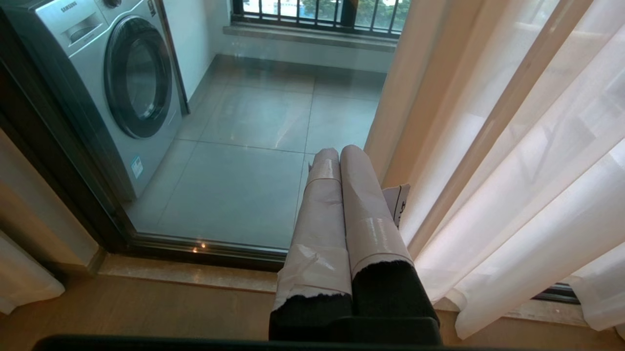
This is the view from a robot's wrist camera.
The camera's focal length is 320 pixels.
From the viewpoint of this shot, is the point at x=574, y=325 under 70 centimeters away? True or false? False.
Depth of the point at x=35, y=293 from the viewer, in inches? 42.9 inches.
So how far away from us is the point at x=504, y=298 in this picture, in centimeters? 91.8 centimeters.
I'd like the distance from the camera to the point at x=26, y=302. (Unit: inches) 43.5 inches.
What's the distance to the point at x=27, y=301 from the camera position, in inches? 43.2 inches.
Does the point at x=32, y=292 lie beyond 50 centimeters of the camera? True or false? True.
